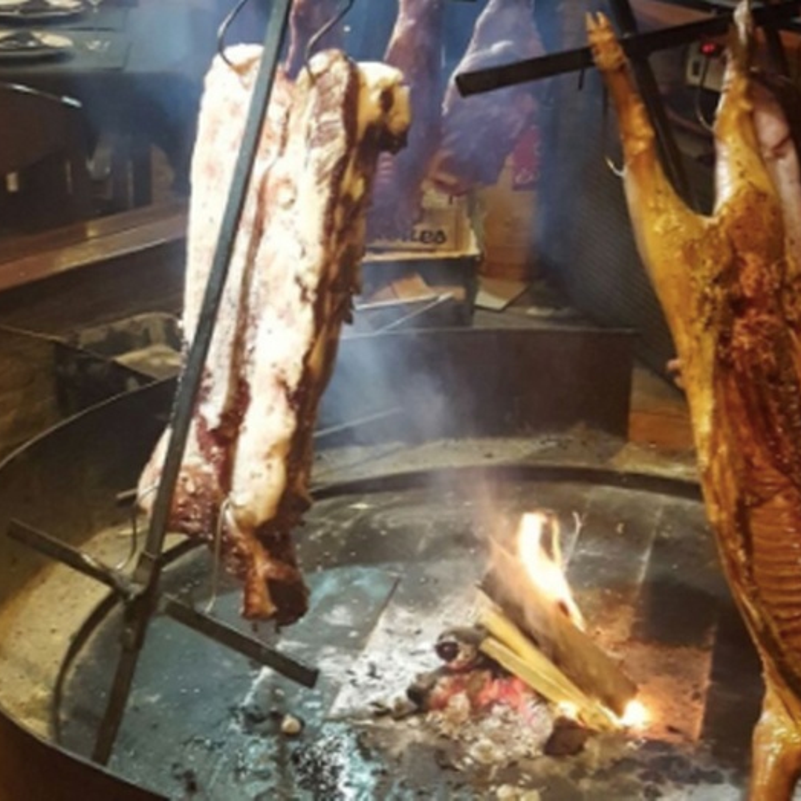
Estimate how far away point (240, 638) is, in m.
2.46
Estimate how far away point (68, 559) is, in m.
2.61
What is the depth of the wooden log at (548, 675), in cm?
294.5
